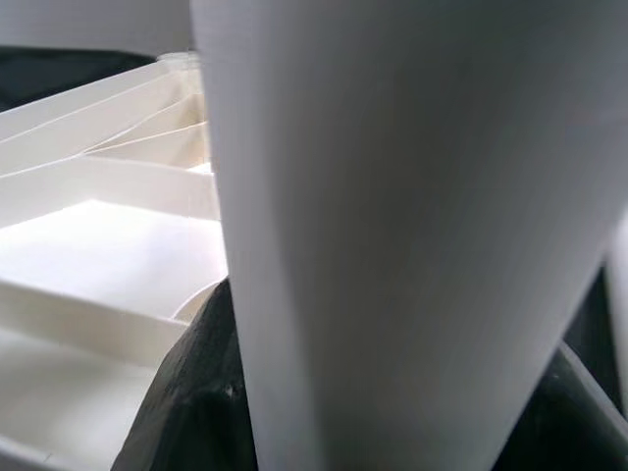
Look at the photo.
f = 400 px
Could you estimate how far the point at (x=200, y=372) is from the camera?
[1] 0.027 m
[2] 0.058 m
[2] 0.058 m
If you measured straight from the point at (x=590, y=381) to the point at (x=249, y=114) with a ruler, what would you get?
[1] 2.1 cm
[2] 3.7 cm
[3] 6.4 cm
[3] 6.4 cm
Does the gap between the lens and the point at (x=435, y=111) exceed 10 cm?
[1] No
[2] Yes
[1] No
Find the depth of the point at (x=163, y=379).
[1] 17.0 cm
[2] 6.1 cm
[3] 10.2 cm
[2] 6.1 cm
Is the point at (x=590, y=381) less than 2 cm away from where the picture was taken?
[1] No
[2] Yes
[1] No
